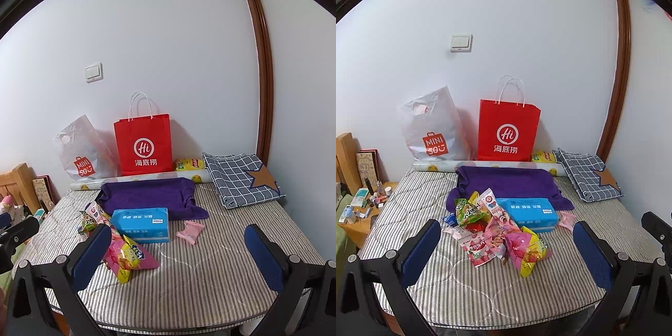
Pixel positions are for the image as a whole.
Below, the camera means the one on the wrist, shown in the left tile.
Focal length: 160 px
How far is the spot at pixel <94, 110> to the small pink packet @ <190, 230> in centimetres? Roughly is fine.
67 cm

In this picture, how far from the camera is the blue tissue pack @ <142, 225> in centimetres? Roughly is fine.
36 cm

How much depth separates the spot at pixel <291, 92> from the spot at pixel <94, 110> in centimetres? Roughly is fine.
23 cm

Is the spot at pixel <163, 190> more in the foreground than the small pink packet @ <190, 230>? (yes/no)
No

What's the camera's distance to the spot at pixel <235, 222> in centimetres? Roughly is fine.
42 cm

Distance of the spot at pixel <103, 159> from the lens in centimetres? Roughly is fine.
65 cm

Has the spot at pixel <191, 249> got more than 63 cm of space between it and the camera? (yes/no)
No

